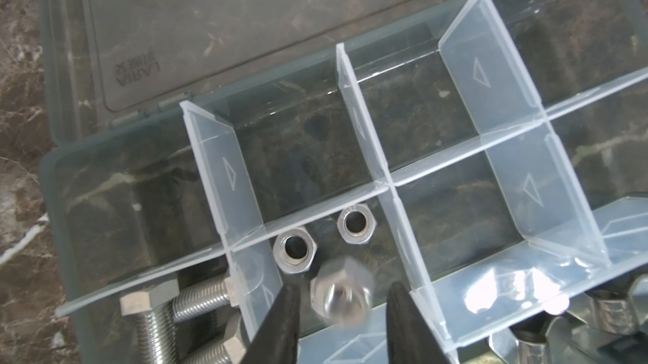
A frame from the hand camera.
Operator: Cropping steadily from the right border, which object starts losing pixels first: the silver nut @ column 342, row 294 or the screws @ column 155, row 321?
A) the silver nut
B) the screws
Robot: A)
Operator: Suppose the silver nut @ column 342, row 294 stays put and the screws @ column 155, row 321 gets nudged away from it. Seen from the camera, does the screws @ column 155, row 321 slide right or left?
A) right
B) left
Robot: B)
